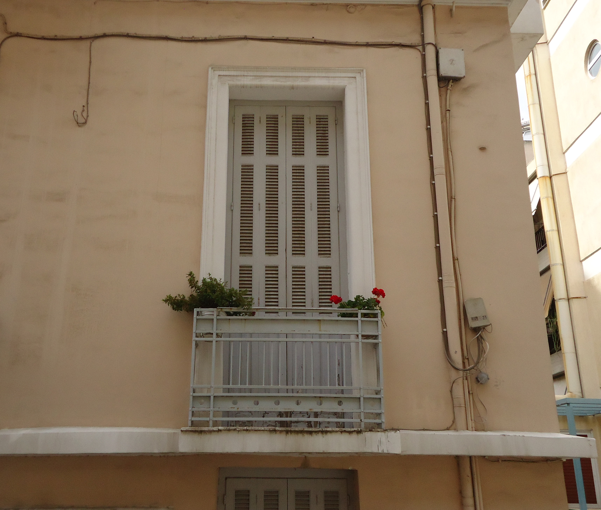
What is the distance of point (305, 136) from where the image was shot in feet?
24.4

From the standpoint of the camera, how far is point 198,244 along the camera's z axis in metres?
6.59

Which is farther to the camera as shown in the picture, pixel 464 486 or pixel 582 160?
pixel 582 160

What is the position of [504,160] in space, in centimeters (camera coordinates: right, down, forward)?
(220, -102, 699)

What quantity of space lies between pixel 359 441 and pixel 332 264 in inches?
82.3

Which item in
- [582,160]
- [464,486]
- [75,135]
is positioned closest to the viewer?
[464,486]

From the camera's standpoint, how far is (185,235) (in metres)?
6.62

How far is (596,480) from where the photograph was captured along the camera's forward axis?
14164mm

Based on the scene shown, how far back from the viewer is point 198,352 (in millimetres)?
5895

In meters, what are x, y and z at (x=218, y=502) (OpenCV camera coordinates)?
(-0.79, 2.37, 6.19)

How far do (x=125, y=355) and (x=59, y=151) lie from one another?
2.33 m

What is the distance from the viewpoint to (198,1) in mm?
7480

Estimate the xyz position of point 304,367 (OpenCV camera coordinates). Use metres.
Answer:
(0.04, 1.14, 6.56)

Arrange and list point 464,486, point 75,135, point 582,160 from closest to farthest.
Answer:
point 464,486, point 75,135, point 582,160

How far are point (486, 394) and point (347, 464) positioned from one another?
150cm

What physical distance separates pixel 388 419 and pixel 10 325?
3.78 metres

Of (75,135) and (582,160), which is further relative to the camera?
(582,160)

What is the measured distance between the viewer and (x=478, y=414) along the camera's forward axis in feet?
20.2

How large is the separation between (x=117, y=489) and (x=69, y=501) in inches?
16.9

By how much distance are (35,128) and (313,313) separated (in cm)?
359

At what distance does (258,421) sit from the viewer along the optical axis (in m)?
6.43

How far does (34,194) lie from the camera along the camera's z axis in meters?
6.72
